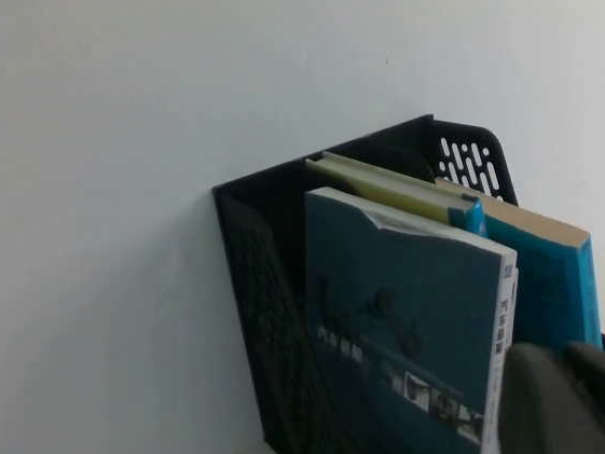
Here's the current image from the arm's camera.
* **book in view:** Yes.
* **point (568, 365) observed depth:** 100 millimetres.
